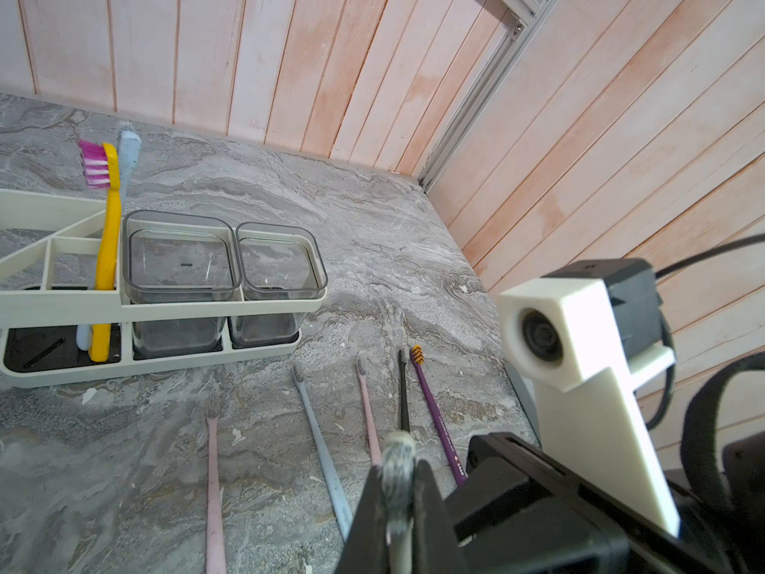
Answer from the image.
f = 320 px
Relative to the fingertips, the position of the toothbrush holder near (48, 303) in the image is higher.
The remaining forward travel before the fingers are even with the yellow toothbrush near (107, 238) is 0.13 m.
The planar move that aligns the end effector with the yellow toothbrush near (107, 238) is 0.19 m left and 0.03 m up.
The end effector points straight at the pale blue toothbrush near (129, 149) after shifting 0.16 m left and 0.07 m up.
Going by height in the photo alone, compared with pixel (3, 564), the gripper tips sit higher.
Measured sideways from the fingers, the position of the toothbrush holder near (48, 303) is 0.21 m left.
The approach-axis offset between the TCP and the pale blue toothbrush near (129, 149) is 0.14 m.
